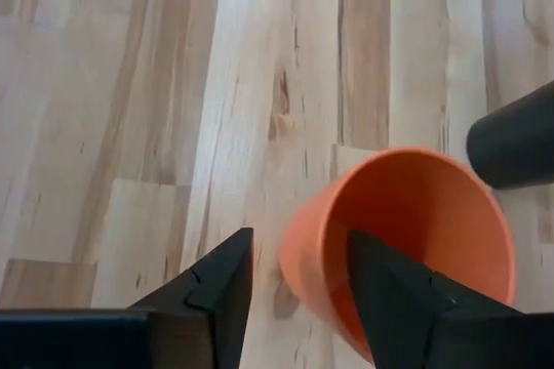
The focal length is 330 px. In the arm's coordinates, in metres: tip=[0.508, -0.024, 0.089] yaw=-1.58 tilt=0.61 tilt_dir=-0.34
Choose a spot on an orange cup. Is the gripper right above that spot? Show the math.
Orange cup: at (410, 198)
Where the gripper would land: (257, 253)
Gap right in the image ~ 0.047 m
Gap up in the image ~ 0.019 m
Image right, in the arm's axes = (cos(yaw), sin(yaw)) = (cos(-1.58), sin(-1.58)) = (-0.009, -1.000)
Image up, in the arm's axes = (-sin(yaw), cos(yaw)) = (1.000, -0.009)
Move = gap right * image right + gap up * image up = 0.047 * (-0.009, -1.000) + 0.019 * (1.000, -0.009) = (0.019, -0.047) m
Target = tip + move = (0.508, -0.024) + (0.019, -0.047) = (0.527, -0.071) m
Distance to move = sqrt(0.019**2 + (-0.047)**2) = 0.051 m
Lined up (within 0.02 m)? 0.051 >= 0.02, so no
